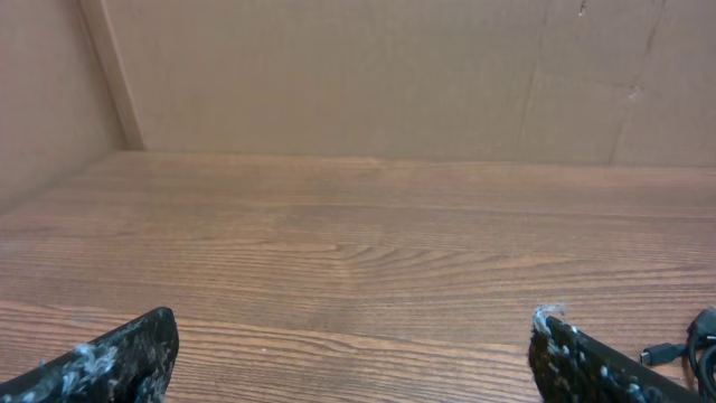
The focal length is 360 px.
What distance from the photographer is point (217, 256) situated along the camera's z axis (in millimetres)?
399

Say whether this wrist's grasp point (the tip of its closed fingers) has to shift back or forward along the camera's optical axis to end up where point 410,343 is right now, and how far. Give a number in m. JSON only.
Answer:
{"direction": "forward", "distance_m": 0.199}

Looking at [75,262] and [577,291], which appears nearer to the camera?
[577,291]

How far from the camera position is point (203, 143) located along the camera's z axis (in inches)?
26.27

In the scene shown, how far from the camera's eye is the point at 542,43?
0.512 metres

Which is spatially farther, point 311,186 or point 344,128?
point 344,128

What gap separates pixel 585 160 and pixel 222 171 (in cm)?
59.1

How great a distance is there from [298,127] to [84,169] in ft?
1.239

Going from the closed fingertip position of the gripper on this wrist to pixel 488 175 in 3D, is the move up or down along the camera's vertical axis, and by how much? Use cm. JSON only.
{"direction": "up", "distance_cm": 7.5}

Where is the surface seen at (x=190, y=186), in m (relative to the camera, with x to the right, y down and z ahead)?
(-0.257, -0.024, 0.554)

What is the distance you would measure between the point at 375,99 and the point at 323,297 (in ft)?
1.169

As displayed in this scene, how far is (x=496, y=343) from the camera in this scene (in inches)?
11.44

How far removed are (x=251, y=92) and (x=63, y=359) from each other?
1.958ft

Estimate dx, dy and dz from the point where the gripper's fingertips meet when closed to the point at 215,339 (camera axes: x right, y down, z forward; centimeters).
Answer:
(-11.9, 8.1, 20.7)

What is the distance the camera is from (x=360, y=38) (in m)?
0.543

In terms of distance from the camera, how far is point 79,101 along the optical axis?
24.61 inches

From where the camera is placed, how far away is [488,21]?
50.9 centimetres

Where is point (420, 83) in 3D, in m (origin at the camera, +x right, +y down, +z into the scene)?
(0.094, -0.184, 0.563)

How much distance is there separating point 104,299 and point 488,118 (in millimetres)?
552

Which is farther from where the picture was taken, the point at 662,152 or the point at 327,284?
the point at 662,152

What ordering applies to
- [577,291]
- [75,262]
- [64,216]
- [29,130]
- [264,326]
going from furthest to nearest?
[29,130]
[64,216]
[75,262]
[577,291]
[264,326]

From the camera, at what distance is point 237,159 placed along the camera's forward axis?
635 mm

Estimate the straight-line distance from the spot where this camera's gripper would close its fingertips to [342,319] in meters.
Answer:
0.233

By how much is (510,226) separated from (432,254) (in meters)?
0.114

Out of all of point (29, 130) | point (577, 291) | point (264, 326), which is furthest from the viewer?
point (29, 130)

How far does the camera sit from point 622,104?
0.537 meters

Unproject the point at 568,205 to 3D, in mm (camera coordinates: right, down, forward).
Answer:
(273, 4, 471)
